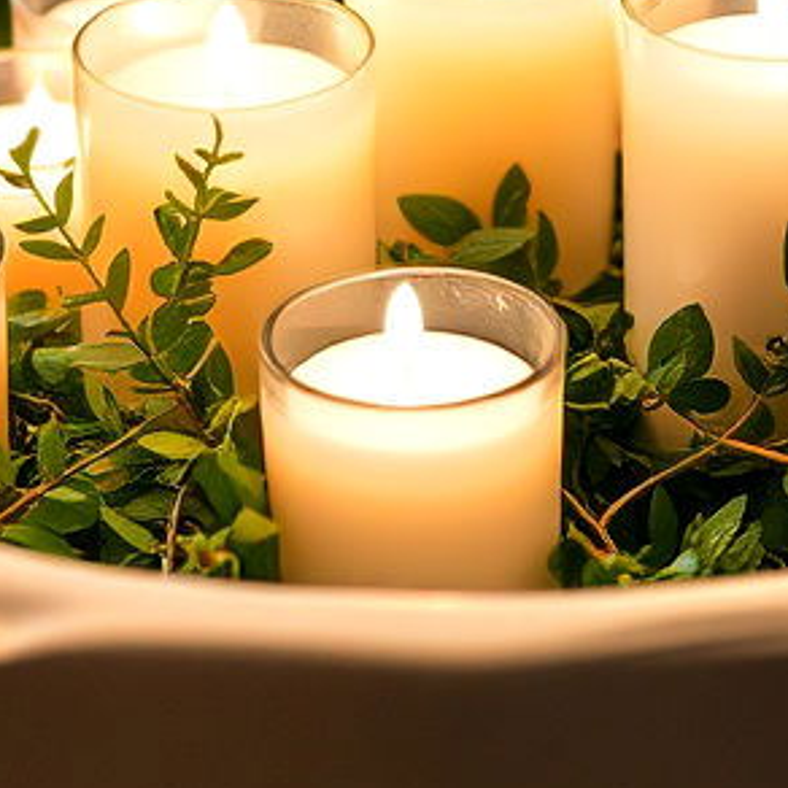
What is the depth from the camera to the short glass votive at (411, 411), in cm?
57.8
